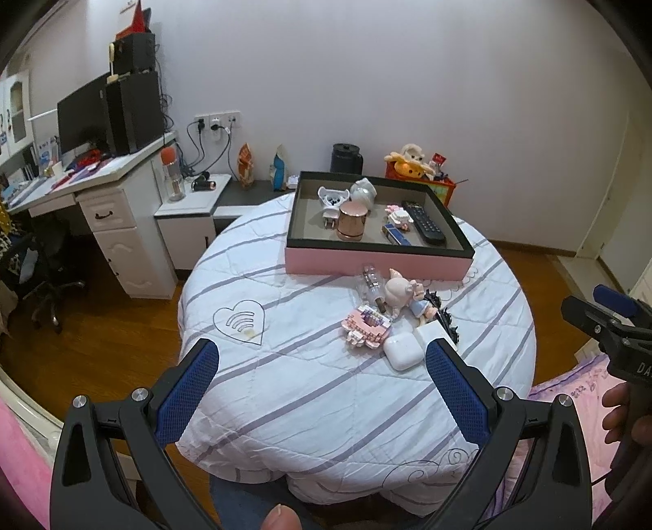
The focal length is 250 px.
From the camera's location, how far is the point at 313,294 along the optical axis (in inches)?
12.94

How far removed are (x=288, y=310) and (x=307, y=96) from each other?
1.12m

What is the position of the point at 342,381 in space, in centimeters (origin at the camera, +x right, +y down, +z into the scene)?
(2.4, 11.9, 24.4)

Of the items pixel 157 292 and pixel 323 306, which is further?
pixel 157 292

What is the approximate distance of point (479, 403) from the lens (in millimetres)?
61

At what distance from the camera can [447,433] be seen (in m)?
0.20

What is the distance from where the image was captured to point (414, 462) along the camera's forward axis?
178 mm

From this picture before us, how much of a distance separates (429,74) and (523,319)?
1.24 m

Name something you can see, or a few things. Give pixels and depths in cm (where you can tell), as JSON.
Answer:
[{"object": "pink tray", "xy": [375, 261], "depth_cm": 34.0}, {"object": "pink block toy", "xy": [365, 324], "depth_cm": 27.7}, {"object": "monitor", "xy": [86, 122]}, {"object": "round table", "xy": [285, 387], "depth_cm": 23.4}]

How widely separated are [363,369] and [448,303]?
169mm

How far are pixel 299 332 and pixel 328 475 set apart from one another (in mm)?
166

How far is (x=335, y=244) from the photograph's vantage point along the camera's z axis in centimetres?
32.6

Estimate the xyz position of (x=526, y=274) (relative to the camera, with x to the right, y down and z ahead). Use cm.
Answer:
(164.2, 5.3, 149.7)

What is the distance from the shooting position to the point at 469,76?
2.870 ft

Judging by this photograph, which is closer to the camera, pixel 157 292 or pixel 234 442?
pixel 234 442

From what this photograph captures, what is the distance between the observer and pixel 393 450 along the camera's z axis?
188mm

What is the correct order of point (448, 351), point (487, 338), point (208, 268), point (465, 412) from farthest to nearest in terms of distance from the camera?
point (208, 268) > point (487, 338) > point (448, 351) > point (465, 412)

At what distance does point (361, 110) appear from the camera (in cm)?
106.3
